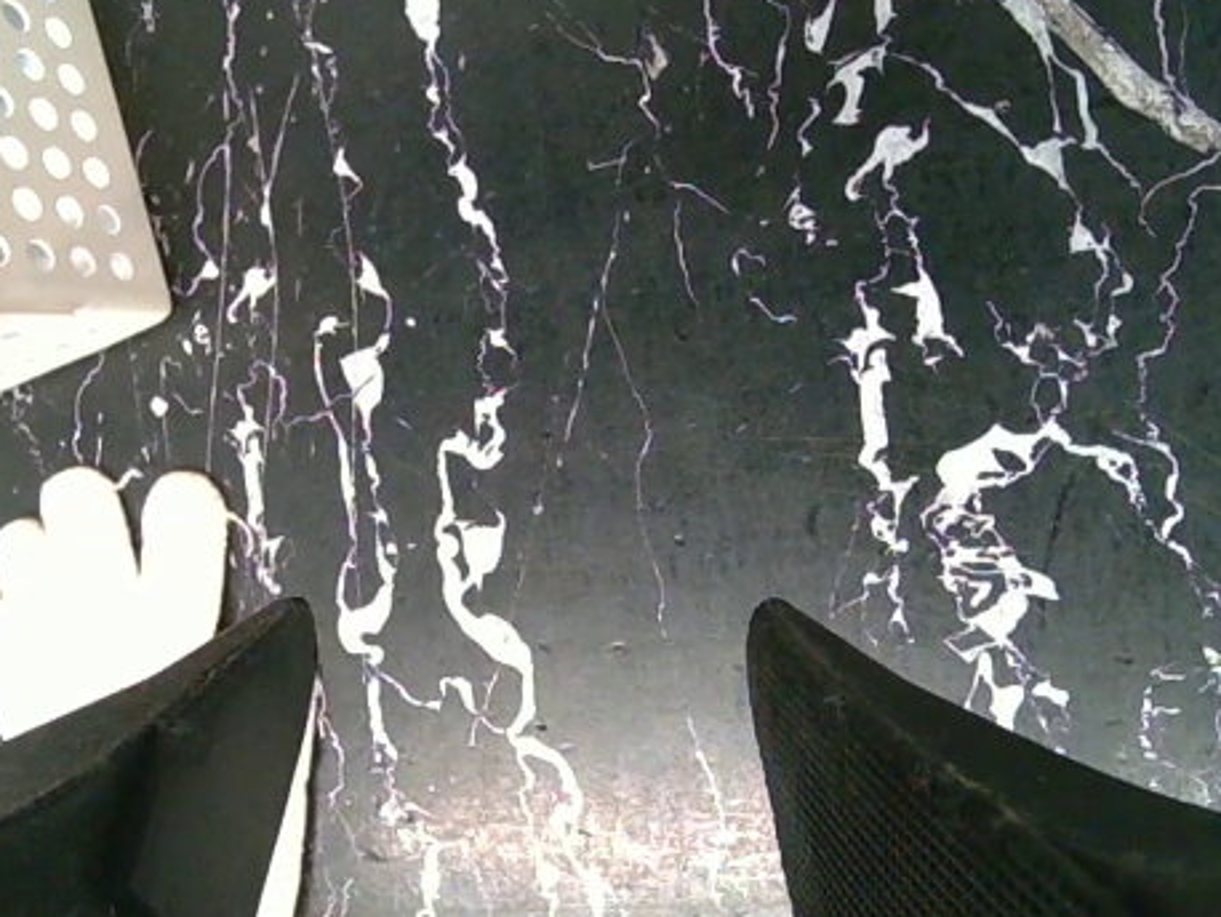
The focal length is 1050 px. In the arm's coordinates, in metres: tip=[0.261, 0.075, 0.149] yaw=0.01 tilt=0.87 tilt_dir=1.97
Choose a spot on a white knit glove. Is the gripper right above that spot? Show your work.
White knit glove: pixel (81, 617)
Going straight down, the gripper lands at: (749, 525)
Gap right in the image ≈ -0.228 m
Gap up in the image ≈ -0.044 m
Image right, in the arm's axes = (cos(yaw), sin(yaw)) = (cos(0.01), sin(0.01)) = (1.000, 0.010)
Image up, in the arm's axes = (-sin(yaw), cos(yaw)) = (-0.010, 1.000)
Move = gap right · image right + gap up · image up = -0.228 · (1.000, 0.010) + (-0.044) · (-0.010, 1.000) = (-0.228, -0.046) m
Goal = tip + move = (0.261, 0.075) + (-0.228, -0.046) = (0.033, 0.029) m
Length of the move = √((-0.228)² + (-0.046)²) = 0.233 m
Lined up (within 0.02 m)? 0.233 ≥ 0.02, so no
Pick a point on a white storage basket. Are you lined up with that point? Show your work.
White storage basket: pixel (33, 198)
Going straight down, the gripper lands at: (749, 525)
Gap right in the image ≈ -0.188 m
Gap up in the image ≈ 0.087 m
Image right, in the arm's axes = (cos(yaw), sin(yaw)) = (cos(0.01), sin(0.01)) = (1.000, 0.010)
Image up, in the arm's axes = (-sin(yaw), cos(yaw)) = (-0.010, 1.000)
Move = gap right · image right + gap up · image up = -0.188 · (1.000, 0.010) + 0.087 · (-0.010, 1.000) = (-0.189, 0.085) m
Goal = tip + move = (0.261, 0.075) + (-0.189, 0.085) = (0.072, 0.160) m
Length of the move = √((-0.189)² + 0.085²) = 0.207 m
Lined up (within 0.02 m)? 0.207 ≥ 0.02, so no
